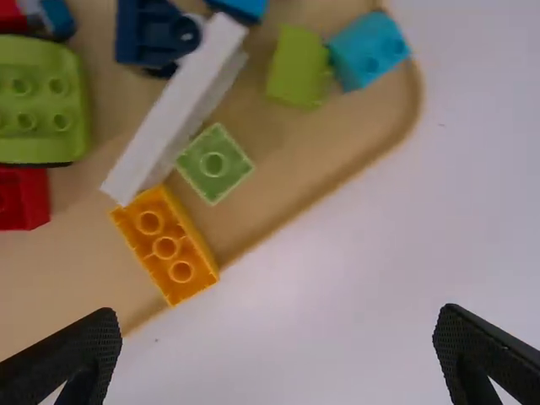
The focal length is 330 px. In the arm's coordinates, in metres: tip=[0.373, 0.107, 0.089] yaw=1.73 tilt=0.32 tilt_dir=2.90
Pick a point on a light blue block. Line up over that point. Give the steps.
Light blue block: pixel (359, 44)
Going straight down, the gripper lands at: (254, 231)
Offset right in the picture ≈ 0.053 m
Offset up in the picture ≈ 0.104 m
Picture right, in the arm's axes = (cos(yaw), sin(yaw)) = (cos(1.73), sin(1.73)) = (-0.159, 0.987)
Picture up, in the arm's axes = (-sin(yaw), cos(yaw)) = (-0.987, -0.159)
Move = offset right × picture right + offset up × picture up = 0.053 × (-0.159, 0.987) + 0.104 × (-0.987, -0.159) = (-0.111, 0.036) m
Target = tip + move = (0.373, 0.107) + (-0.111, 0.036) = (0.262, 0.143) m
Length of the move = √((-0.111)² + 0.036²) = 0.117 m
Lined up before the move (within 0.02 m)? 0.117 ≥ 0.02, so no
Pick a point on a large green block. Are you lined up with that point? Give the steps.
Large green block: pixel (42, 146)
Going straight down, the gripper lands at: (254, 231)
Offset right in the picture ≈ -0.104 m
Offset up in the picture ≈ 0.053 m
Picture right, in the arm's axes = (cos(yaw), sin(yaw)) = (cos(1.73), sin(1.73)) = (-0.159, 0.987)
Picture up, in the arm's axes = (-sin(yaw), cos(yaw)) = (-0.987, -0.159)
Move = offset right × picture right + offset up × picture up = -0.104 × (-0.159, 0.987) + 0.053 × (-0.987, -0.159) = (-0.036, -0.111) m
Target = tip + move = (0.373, 0.107) + (-0.036, -0.111) = (0.337, -0.004) m
Length of the move = √((-0.036)² + (-0.111)²) = 0.117 m
Lined up (within 0.02 m)? 0.117 ≥ 0.02, so no
